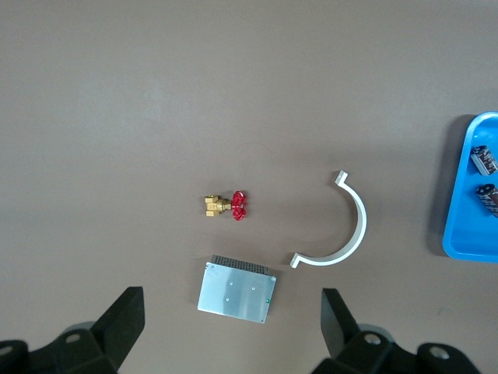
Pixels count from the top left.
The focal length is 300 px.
Prompt: After turning the image 90 degrees clockwise, is the dark-brown cylindrical electrolytic capacitor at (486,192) above or below the red valve?
Response: Below

Prompt: Cutting a strip off one side of this photo to lose the dark-brown cylindrical electrolytic capacitor but keep the red valve, which side should I cut, right or left?
Response: Right

